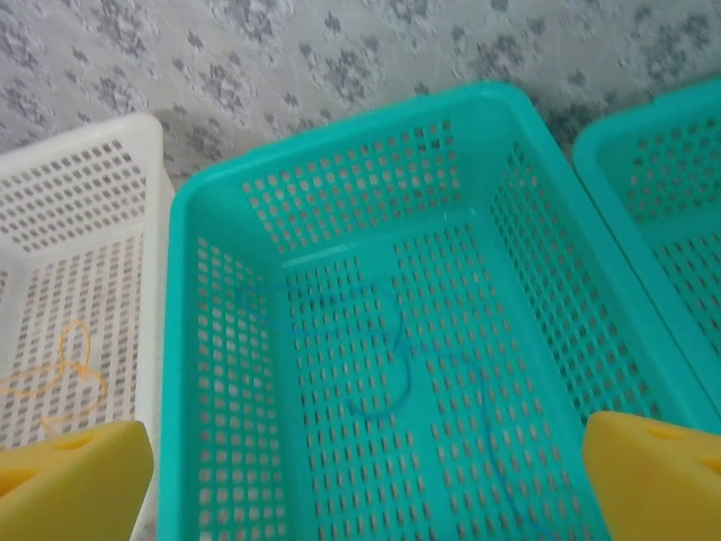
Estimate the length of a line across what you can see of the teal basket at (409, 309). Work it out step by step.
True size ≈ 27.1 cm
Edge pixels: (167, 312), (655, 312)
Size in the image = 655 - 167 = 488 px
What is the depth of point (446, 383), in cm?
31.9
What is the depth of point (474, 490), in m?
0.282
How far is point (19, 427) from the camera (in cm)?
37.5
